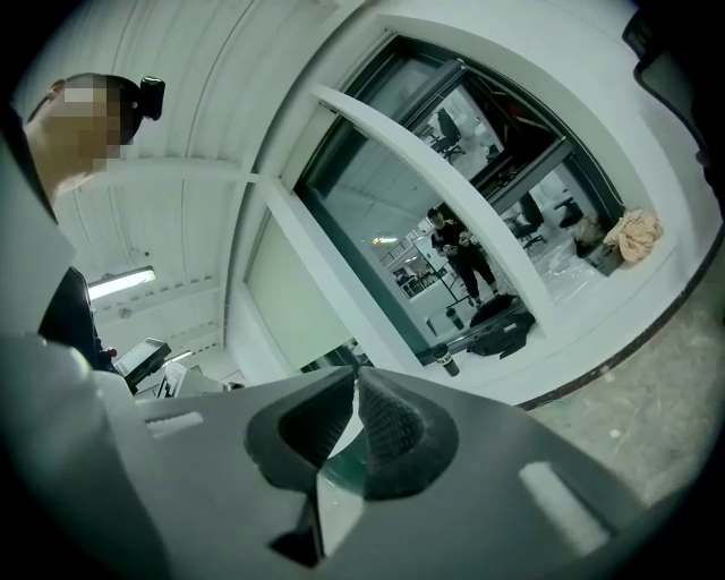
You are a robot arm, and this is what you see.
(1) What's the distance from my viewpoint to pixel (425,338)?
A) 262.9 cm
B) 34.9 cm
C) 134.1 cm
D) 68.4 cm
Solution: C
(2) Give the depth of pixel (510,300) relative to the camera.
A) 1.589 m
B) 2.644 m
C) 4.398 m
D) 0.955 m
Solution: D
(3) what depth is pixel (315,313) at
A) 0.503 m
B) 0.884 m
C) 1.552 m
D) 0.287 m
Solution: C
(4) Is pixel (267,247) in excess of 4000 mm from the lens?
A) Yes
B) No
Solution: B
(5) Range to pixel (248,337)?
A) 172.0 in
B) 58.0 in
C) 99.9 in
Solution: C
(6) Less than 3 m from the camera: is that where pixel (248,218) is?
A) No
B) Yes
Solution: B
